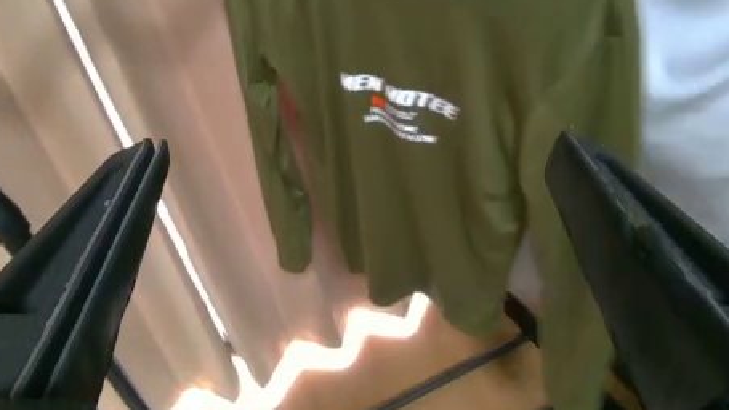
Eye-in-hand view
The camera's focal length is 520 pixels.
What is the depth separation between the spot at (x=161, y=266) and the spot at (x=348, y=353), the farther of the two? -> 26.8 cm
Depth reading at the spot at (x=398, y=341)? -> 120.8 cm
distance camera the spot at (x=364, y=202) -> 73.5 cm
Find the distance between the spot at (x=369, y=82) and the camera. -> 61.9 cm
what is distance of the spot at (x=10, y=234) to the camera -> 48.6 cm
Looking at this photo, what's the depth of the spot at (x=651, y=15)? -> 47.9 cm
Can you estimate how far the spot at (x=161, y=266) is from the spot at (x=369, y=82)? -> 55.9 cm
